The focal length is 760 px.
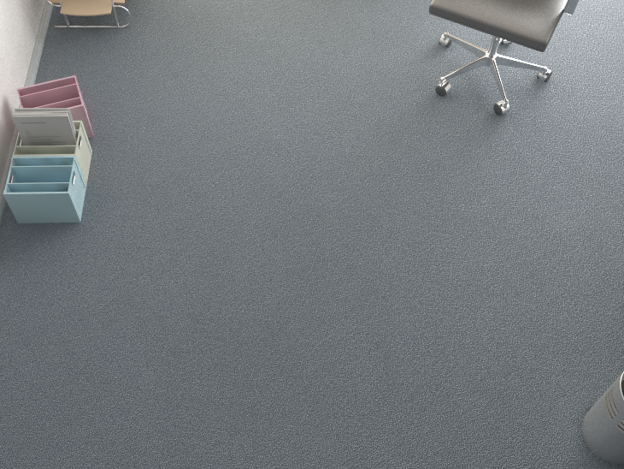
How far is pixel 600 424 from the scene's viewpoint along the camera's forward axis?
245 centimetres

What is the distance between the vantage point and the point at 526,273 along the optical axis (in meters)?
2.94

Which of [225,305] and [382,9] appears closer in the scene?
[225,305]

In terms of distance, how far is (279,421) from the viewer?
2.59 metres

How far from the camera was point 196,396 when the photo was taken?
8.65ft

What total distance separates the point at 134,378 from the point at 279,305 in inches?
22.9

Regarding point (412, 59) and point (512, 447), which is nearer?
point (512, 447)

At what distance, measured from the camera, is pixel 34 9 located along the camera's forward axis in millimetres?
3560

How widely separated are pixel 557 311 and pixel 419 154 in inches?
34.9

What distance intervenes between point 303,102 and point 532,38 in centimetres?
103

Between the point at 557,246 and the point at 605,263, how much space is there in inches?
7.5

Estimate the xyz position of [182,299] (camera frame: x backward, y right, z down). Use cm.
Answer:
(-285, -49, 24)

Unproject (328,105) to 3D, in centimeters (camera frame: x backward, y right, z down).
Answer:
(-342, 8, -58)

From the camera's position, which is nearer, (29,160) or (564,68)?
(29,160)

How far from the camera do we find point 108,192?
312 centimetres

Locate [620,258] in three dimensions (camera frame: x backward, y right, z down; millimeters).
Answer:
(-2991, 1216, 96)

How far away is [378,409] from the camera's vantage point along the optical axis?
103 inches

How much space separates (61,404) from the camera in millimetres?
2610

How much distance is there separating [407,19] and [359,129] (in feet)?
2.55

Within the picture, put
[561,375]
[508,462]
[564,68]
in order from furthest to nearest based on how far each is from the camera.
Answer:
1. [564,68]
2. [561,375]
3. [508,462]

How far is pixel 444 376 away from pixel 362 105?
1325mm

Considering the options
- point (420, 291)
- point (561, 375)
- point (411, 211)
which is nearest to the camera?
point (561, 375)

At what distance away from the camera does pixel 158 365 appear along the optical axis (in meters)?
2.70
